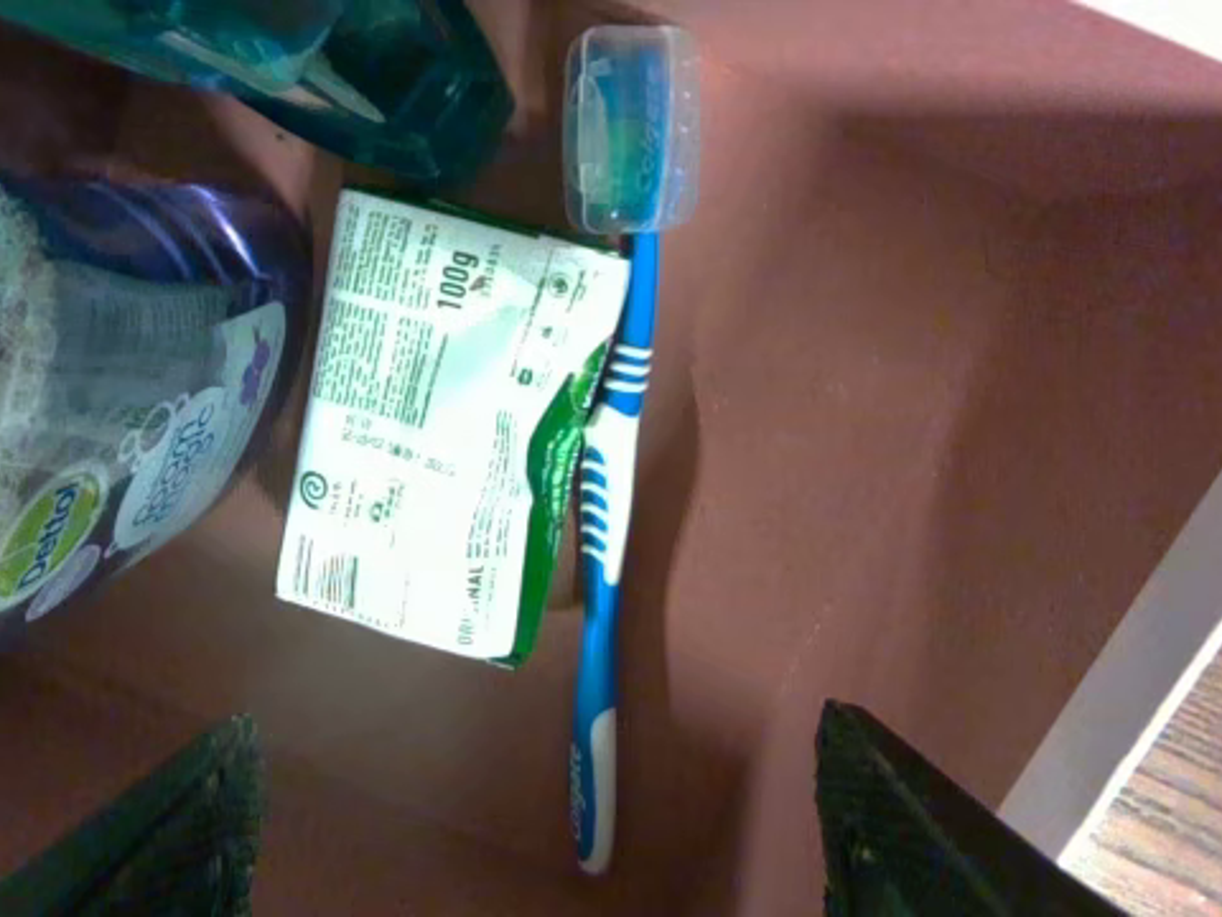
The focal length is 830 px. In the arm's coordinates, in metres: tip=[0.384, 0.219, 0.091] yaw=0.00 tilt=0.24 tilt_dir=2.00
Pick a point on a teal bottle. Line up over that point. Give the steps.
Teal bottle: pixel (418, 113)
Spot straight below the gripper: (550, 551)
Offset right in the image ≈ -0.021 m
Offset up in the image ≈ 0.082 m
Image right, in the arm's axes = (cos(yaw), sin(yaw)) = (cos(0.00), sin(0.00)) = (1.000, 0.000)
Image up, in the arm's axes = (-sin(yaw), cos(yaw)) = (0.000, 1.000)
Move = offset right × image right + offset up × image up = -0.021 × (1.000, 0.000) + 0.082 × (0.000, 1.000) = (-0.021, 0.082) m
Goal = tip + move = (0.384, 0.219) + (-0.021, 0.082) = (0.363, 0.301) m
Distance to move = √((-0.021)² + 0.082²) = 0.085 m
Lined up to begin with (within 0.02 m)? 0.085 ≥ 0.02, so no
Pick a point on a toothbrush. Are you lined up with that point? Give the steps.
Toothbrush: pixel (614, 421)
Spot straight below the gripper: (550, 551)
Offset right in the image ≈ 0.013 m
Offset up in the image ≈ 0.026 m
Image right, in the arm's axes = (cos(yaw), sin(yaw)) = (cos(0.00), sin(0.00)) = (1.000, 0.000)
Image up, in the arm's axes = (-sin(yaw), cos(yaw)) = (0.000, 1.000)
Move = offset right × image right + offset up × image up = 0.013 × (1.000, 0.000) + 0.026 × (0.000, 1.000) = (0.013, 0.026) m
Goal = tip + move = (0.384, 0.219) + (0.013, 0.026) = (0.397, 0.245) m
Distance to move = √(0.013² + 0.026²) = 0.029 m
Lined up (within 0.02 m)? 0.029 ≥ 0.02, so no
